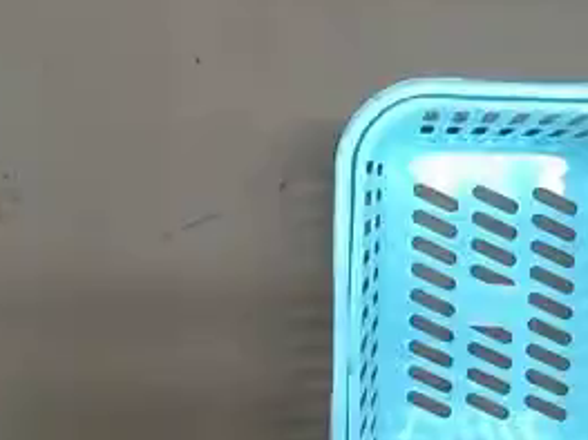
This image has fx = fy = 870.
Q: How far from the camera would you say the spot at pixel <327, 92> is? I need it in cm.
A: approximately 60.0 centimeters
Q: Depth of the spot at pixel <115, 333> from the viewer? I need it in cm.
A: approximately 62.1 centimeters
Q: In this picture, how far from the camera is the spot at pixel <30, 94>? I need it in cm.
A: approximately 62.2 centimeters
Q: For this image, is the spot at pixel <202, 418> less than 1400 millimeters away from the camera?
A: yes
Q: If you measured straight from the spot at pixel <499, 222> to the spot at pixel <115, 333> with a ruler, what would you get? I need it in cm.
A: approximately 27.9 centimeters
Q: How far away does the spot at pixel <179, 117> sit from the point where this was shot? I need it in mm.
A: approximately 612 millimeters
